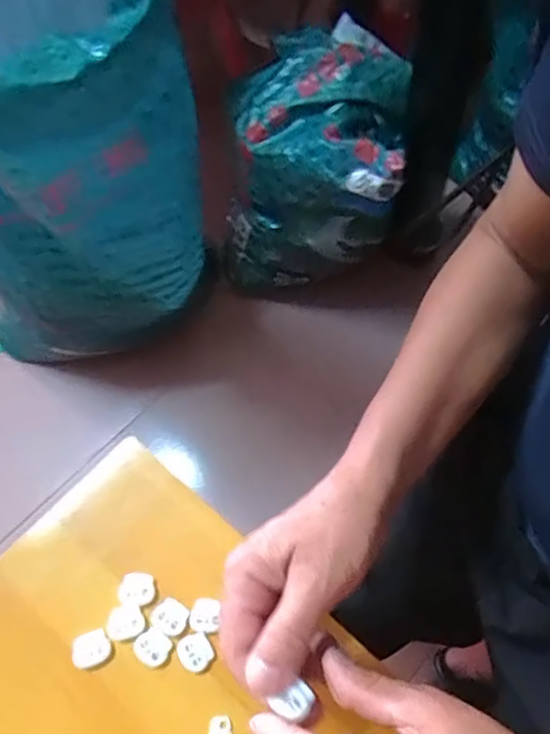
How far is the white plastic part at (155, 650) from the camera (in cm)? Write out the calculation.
Edges: (138, 636), (168, 661)
Real span ≈ 2.5 cm
Apparent span = √((168 − 138)² + (661 − 636)²) = 39 px
Focal length ≈ 570 px
Depth = focal length × real span ÷ apparent span = 570 × 2.5 ÷ 39 = 36.5 cm
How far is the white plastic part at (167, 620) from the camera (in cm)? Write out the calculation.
Edges: (154, 606), (186, 628)
Real span ≈ 2.5 cm
Apparent span = √((186 − 154)² + (628 − 606)²) = 39 px
Depth = focal length × real span ÷ apparent span = 570 × 2.5 ÷ 39 = 36.5 cm
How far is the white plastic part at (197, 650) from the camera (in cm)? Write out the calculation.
Edges: (186, 635), (204, 672)
Real span ≈ 2.6 cm
Apparent span = √((204 − 186)² + (672 − 635)²) = 41 px
Depth = focal length × real span ÷ apparent span = 570 × 2.6 ÷ 41 = 36.1 cm
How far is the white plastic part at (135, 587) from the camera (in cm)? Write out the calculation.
Edges: (117, 590), (157, 590)
Real span ≈ 2.6 cm
Apparent span = 157 − 117 = 40 px
Depth = focal length × real span ÷ apparent span = 570 × 2.6 ÷ 40 = 37.0 cm
